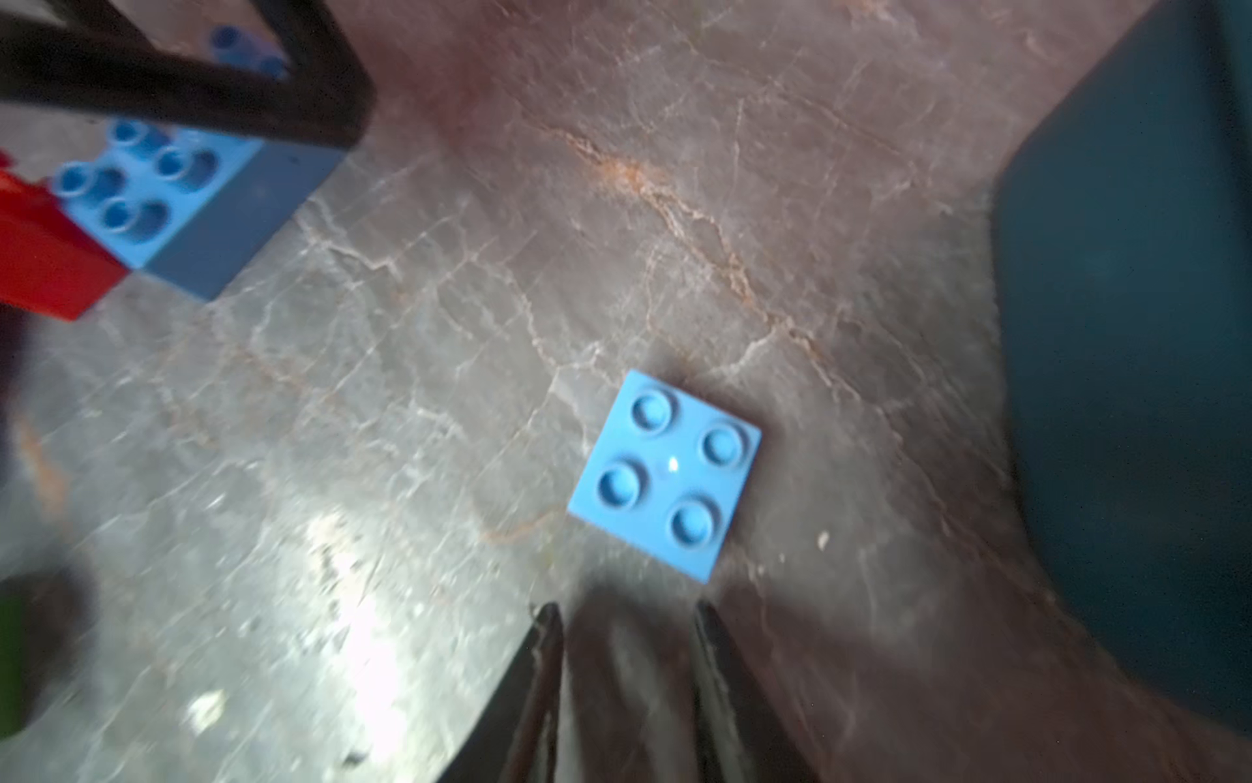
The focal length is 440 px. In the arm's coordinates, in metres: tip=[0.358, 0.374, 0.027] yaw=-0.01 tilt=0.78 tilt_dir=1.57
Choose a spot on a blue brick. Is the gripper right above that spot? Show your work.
Blue brick: at (658, 491)
Spot straight below the gripper: (613, 623)
Error right in the image ≈ 0.010 m
Error up in the image ≈ 0.026 m
Image right, in the arm's axes = (cos(yaw), sin(yaw)) = (cos(-0.01), sin(-0.01)) = (1.000, -0.010)
Image up, in the arm's axes = (-sin(yaw), cos(yaw)) = (0.010, 1.000)
Move = error right × image right + error up × image up = 0.010 × (1.000, -0.010) + 0.026 × (0.010, 1.000) = (0.010, 0.026) m
New position = tip + move = (0.358, 0.374) + (0.010, 0.026) = (0.368, 0.400) m
Length of the move = √(0.010² + 0.026²) = 0.028 m
Lined up (within 0.02 m)? 0.028 ≥ 0.02, so no
